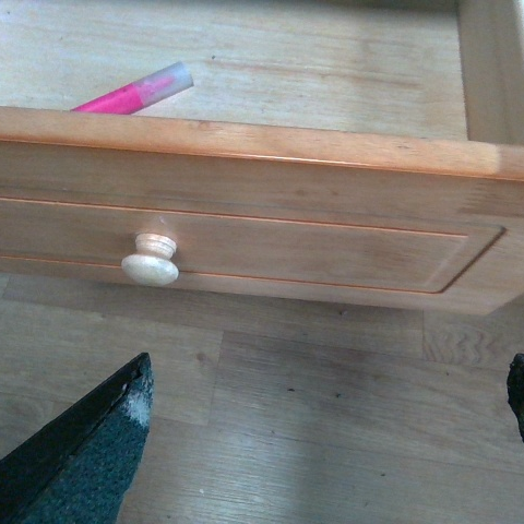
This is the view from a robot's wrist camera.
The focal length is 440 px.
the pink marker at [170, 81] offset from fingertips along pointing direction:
9 inches
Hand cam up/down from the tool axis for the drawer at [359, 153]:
up
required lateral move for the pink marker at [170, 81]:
left
